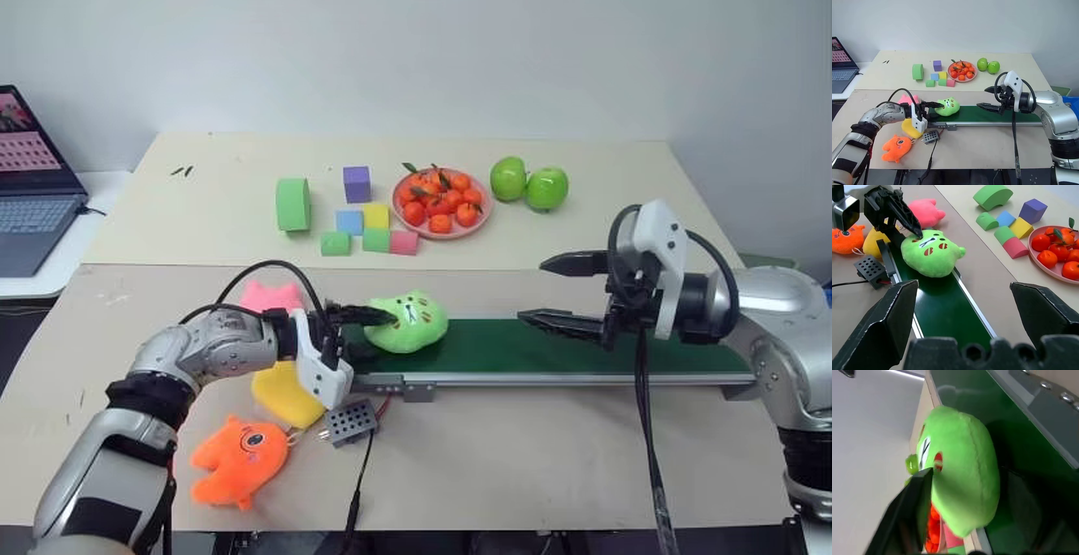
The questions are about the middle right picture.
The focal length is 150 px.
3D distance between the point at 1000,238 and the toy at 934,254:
24.6 centimetres.
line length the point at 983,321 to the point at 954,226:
31.7 centimetres.
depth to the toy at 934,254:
23.4 centimetres.
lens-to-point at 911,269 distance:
27.1 centimetres.
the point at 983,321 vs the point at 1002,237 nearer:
The point at 983,321.
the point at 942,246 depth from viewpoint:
24.0 centimetres.
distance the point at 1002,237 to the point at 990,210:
15.4 centimetres.
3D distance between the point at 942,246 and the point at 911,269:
7.3 centimetres.
